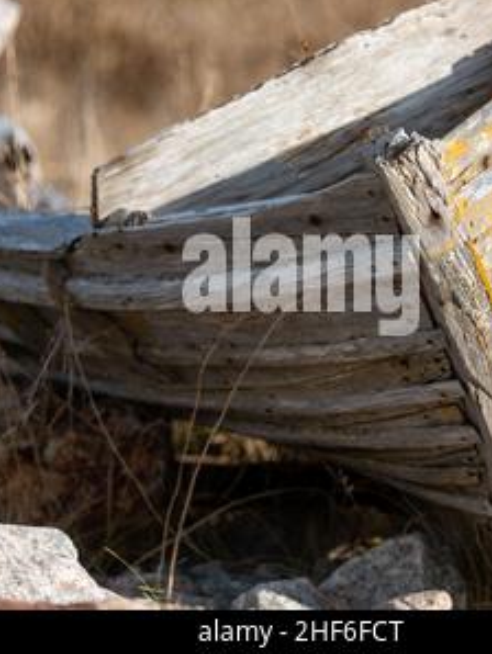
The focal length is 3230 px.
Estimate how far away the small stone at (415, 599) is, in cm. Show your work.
Edge pixels: (377, 606), (454, 605)
True span ≈ 19.0 cm
Apparent span = sqrt((454 - 377)^2 + (606 - 605)^2) = 77 px
Depth = focal length * true span / apparent span = 3230 * 19.0 / 77 = 797.0 cm
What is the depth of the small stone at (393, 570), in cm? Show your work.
Edge pixels: (319, 584), (464, 584)
True span ≈ 38.9 cm
Apparent span = 464 - 319 = 145 px
Depth = focal length * true span / apparent span = 3230 * 38.9 / 145 = 866.5 cm
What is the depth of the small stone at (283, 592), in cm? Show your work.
Edge pixels: (231, 603), (324, 603)
True span ≈ 23.0 cm
Apparent span = 324 - 231 = 93 px
Depth = focal length * true span / apparent span = 3230 * 23.0 / 93 = 798.8 cm
